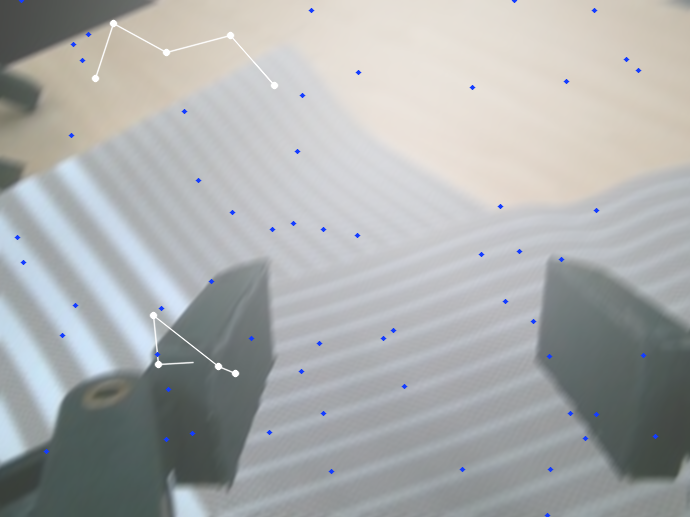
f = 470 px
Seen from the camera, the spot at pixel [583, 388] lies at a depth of nine centimetres.
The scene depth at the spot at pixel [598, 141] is twenty-eight centimetres.
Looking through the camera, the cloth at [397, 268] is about twenty-four centimetres away.
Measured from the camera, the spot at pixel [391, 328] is twenty-two centimetres away.
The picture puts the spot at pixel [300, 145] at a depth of thirty centimetres.
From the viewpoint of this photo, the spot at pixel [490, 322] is twenty-two centimetres away.
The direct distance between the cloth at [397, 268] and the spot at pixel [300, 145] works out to eleven centimetres.
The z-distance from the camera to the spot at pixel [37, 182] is twenty-six centimetres.
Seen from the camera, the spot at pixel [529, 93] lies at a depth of thirty-two centimetres.
